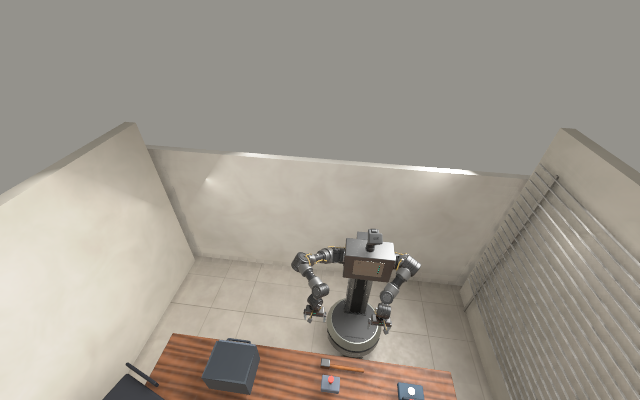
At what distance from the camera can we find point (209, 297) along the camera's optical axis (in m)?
3.131

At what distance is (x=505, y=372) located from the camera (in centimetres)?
228.4

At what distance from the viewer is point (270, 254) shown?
3.388 m

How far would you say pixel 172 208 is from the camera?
9.698 ft

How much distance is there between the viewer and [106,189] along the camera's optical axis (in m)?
2.110

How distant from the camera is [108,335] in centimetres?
225.8

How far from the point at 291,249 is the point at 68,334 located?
6.621ft

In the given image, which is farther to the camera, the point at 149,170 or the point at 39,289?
the point at 149,170

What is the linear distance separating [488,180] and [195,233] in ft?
10.553

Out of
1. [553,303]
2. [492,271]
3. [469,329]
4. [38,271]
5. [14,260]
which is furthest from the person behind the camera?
[469,329]

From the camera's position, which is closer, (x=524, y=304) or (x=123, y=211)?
(x=524, y=304)

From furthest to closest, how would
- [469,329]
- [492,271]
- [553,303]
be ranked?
[469,329] > [492,271] > [553,303]

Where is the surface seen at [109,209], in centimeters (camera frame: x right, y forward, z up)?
(-168.9, 215.4, -7.6)

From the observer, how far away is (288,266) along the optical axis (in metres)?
3.493

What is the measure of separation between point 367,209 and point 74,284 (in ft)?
8.000

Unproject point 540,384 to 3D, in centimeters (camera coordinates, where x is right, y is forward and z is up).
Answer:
(156.2, 190.1, -130.7)

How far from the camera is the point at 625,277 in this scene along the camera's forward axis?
1.410m

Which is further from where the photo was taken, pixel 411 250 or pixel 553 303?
pixel 411 250

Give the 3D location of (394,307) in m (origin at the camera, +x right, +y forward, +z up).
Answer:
(0.855, 3.080, -1.234)

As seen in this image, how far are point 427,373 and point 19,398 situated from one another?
102.90 inches

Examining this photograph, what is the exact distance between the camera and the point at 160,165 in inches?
106.52

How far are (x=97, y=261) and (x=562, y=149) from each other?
11.655 ft

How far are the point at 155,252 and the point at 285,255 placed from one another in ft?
4.606
